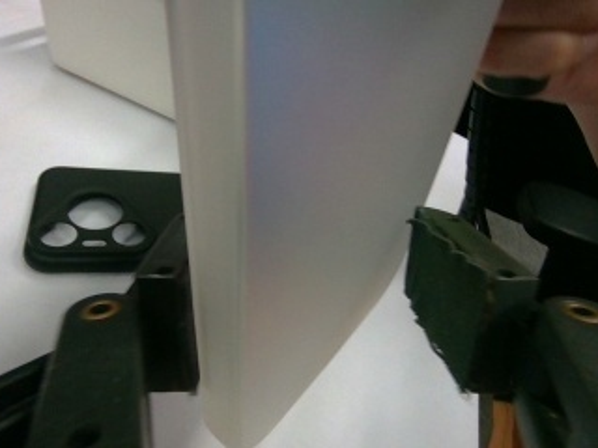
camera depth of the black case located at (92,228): 23 cm
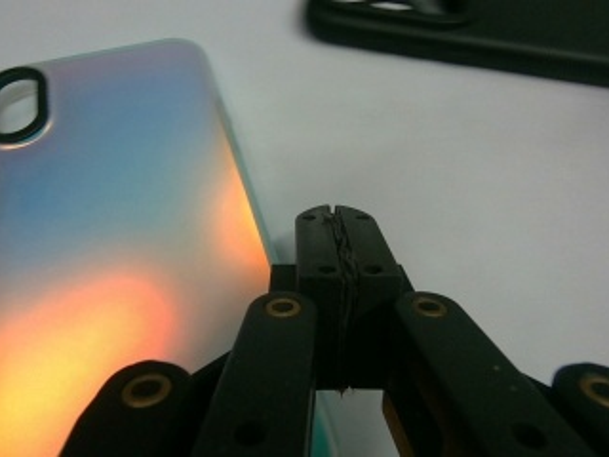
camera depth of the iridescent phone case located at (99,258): 10 cm
